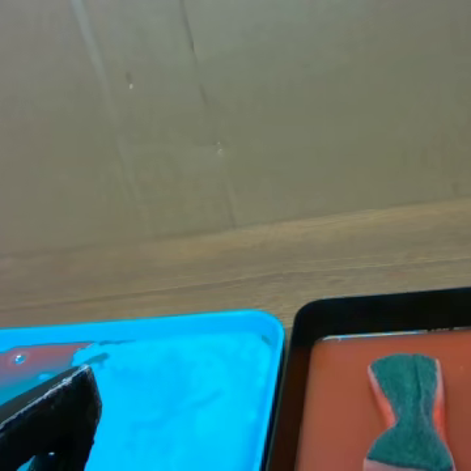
State the distance between the gripper fingertips and the sponge located at x=406, y=377.
A: 15 centimetres
B: 22 centimetres
Answer: B
